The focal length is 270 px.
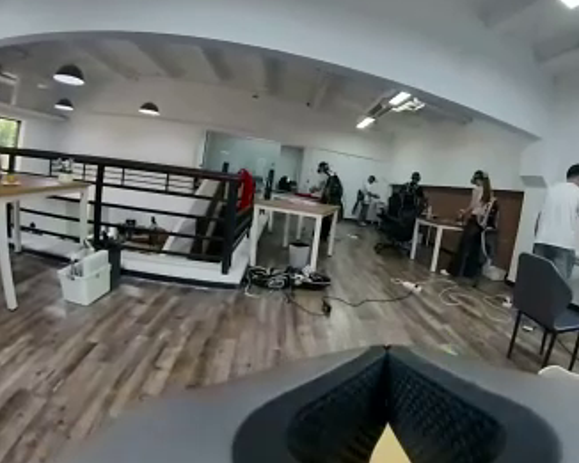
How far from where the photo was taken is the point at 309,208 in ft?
10.931

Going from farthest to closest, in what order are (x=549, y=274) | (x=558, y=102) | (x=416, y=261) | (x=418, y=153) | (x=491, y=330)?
1. (x=418, y=153)
2. (x=416, y=261)
3. (x=558, y=102)
4. (x=491, y=330)
5. (x=549, y=274)

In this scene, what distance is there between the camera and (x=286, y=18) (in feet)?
7.434

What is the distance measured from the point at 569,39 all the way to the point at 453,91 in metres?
1.915

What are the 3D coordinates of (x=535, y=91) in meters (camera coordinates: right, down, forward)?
(3.167, -1.987, 2.306)

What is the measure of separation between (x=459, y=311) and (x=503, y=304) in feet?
2.572

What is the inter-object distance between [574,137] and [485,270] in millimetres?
2542

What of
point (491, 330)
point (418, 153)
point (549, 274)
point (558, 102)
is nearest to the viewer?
point (549, 274)

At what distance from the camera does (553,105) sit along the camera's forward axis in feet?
7.503

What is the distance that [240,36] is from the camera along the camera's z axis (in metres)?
2.298

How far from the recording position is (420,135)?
564.5 centimetres

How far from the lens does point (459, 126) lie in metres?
4.813

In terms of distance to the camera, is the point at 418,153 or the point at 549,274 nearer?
the point at 549,274

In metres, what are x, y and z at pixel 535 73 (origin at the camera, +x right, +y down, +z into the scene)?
(3.178, -2.268, 2.260)

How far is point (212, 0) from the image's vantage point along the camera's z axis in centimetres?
222.8

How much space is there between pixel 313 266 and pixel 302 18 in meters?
2.577

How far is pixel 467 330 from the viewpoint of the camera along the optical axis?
1876 millimetres

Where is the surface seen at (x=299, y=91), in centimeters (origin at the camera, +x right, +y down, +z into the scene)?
(6.9, -310.3, 567.8)

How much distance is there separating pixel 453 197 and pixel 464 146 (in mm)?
1169

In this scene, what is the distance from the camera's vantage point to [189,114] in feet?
20.403

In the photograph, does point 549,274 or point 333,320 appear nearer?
point 549,274

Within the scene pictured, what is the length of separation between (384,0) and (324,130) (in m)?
3.705

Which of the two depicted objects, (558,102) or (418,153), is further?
(418,153)
